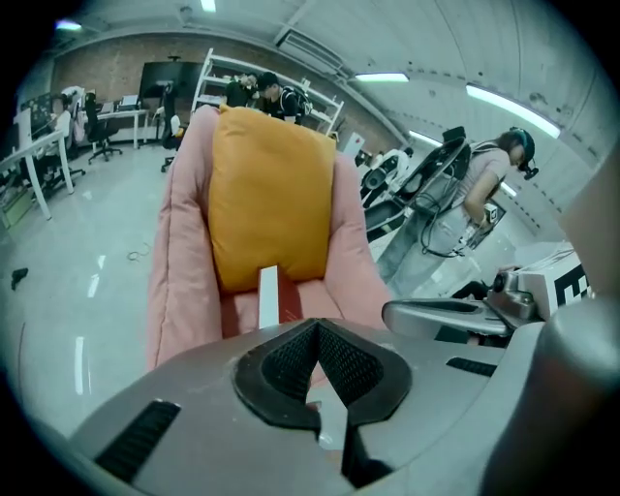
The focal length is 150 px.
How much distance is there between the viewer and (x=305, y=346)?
0.093 meters

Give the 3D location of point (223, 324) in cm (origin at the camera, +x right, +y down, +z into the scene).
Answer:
(-22.6, 19.5, 31.3)

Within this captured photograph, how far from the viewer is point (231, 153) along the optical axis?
280 mm

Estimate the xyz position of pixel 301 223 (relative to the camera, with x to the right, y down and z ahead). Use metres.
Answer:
(-0.029, -0.066, 0.398)

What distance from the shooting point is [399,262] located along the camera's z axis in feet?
2.890

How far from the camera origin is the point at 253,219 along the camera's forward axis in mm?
330

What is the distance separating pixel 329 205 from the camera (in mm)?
452

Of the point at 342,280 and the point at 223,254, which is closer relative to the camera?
the point at 223,254

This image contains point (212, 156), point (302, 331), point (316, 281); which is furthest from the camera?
point (316, 281)

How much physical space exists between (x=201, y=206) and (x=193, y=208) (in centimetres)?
2.5

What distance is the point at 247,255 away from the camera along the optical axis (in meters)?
0.340

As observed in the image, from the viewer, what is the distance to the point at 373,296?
1.308 feet

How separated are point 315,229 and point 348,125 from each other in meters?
4.511

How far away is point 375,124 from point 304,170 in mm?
5268

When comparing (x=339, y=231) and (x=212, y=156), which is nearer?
(x=212, y=156)

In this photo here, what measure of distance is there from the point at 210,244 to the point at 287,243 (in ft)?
0.633

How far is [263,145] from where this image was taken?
30.7 cm

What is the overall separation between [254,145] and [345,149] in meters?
4.134

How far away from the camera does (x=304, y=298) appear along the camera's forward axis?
48.2 cm

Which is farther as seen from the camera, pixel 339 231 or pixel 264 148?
pixel 339 231

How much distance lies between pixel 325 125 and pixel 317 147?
3755 millimetres

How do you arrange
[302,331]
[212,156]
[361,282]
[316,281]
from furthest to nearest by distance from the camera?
[316,281]
[361,282]
[212,156]
[302,331]

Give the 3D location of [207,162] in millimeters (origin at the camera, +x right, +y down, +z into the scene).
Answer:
(-255, -208, 283)
